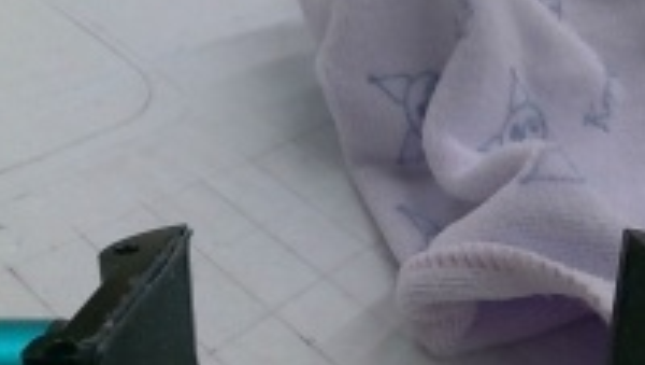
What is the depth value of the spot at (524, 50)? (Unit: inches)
8.0 inches.
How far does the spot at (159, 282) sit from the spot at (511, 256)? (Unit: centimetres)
8.3 centimetres.
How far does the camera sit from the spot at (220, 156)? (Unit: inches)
8.5 inches.
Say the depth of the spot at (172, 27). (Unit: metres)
0.274 metres.
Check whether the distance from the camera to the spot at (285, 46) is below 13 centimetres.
Nope.
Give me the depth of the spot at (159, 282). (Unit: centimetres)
8.6 centimetres.
